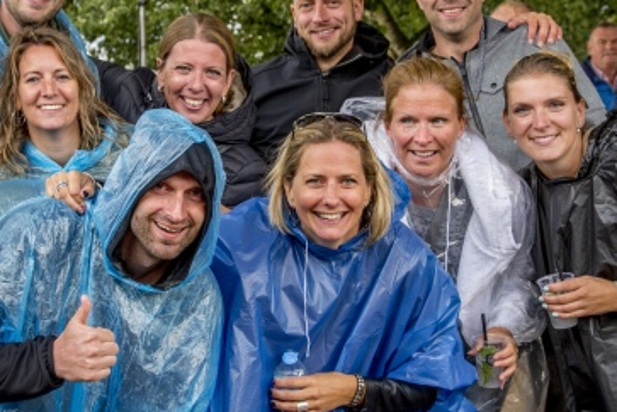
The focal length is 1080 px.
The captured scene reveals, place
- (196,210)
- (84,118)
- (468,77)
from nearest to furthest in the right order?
(196,210) < (84,118) < (468,77)

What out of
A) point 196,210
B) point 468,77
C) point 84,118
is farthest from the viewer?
point 468,77

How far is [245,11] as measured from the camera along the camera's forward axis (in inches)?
474

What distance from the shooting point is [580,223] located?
2.98 meters

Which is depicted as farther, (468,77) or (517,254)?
(468,77)

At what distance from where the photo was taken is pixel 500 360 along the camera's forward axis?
304cm

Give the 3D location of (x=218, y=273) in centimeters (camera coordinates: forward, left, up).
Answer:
(273, 23, -17)

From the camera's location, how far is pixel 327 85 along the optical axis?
3738 mm

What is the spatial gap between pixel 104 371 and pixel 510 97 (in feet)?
4.81

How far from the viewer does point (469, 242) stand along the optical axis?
3.10 metres

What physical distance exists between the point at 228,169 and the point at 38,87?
2.34 feet

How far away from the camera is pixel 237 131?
3433 mm

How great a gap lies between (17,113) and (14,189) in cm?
26

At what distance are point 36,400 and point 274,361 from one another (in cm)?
59

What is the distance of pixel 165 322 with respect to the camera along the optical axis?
2.56 meters

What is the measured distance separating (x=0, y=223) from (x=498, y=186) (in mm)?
1385

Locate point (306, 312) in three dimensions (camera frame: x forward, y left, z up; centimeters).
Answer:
(272, 1, -26)

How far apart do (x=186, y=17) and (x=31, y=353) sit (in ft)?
4.78

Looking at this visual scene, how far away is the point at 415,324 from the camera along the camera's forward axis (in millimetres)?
2813

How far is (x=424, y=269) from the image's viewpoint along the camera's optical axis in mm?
2831

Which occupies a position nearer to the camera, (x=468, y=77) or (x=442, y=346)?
(x=442, y=346)

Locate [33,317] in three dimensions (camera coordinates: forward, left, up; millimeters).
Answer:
(2480, 638, -258)

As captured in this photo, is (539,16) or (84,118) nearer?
(84,118)
